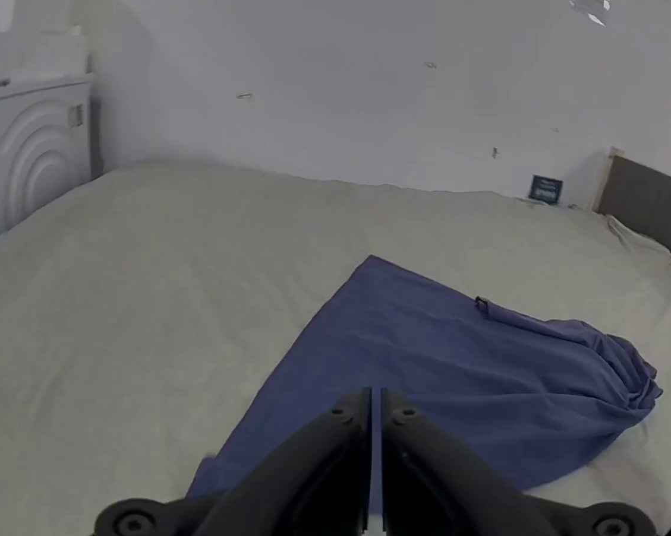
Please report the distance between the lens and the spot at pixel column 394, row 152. 120 centimetres
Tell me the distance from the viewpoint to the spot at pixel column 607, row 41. 91 centimetres
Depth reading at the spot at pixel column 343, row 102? 110 centimetres
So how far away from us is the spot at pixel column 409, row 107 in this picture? 111 centimetres
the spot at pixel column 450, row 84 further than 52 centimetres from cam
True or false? true
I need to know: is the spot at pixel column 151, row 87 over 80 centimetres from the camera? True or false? true
